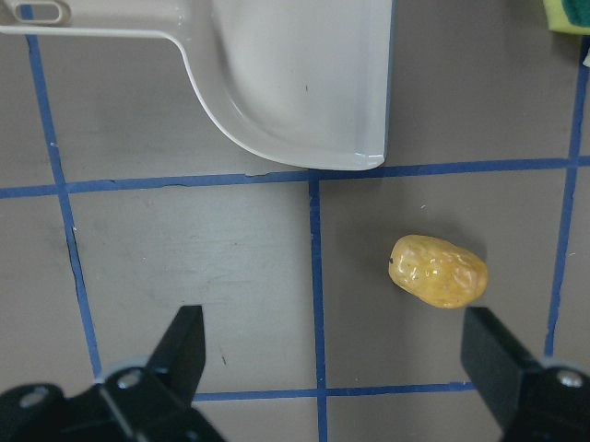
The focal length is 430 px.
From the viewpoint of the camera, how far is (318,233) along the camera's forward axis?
40.5cm

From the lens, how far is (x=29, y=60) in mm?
368

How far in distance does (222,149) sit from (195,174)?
3.4cm

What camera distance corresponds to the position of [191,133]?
38.5 cm

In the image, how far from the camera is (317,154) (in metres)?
0.39

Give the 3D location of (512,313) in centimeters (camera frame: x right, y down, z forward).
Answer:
(21.2, 9.4, 42.4)

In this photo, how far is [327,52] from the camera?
0.37 metres

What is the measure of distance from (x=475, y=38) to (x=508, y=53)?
3.4cm

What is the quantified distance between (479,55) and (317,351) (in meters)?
0.32

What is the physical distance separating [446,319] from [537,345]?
0.10 meters

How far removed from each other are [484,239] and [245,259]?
0.754 ft

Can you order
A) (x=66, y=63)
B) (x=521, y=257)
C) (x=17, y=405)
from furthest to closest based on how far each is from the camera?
1. (x=521, y=257)
2. (x=66, y=63)
3. (x=17, y=405)

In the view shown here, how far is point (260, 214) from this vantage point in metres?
0.40

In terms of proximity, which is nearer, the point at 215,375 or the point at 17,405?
the point at 17,405

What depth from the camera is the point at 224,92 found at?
1.246 ft

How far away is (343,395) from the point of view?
436 mm

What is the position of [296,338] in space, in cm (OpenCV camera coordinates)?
(-0.3, 11.8, 42.4)

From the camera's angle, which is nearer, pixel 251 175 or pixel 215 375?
pixel 251 175

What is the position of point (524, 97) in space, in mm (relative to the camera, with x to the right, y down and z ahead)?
(204, -111, 387)

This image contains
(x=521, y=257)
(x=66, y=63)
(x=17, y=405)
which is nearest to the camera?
(x=17, y=405)

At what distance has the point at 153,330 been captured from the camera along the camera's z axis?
417 mm

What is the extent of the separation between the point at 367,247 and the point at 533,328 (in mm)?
190

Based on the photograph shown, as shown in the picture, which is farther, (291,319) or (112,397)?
(291,319)
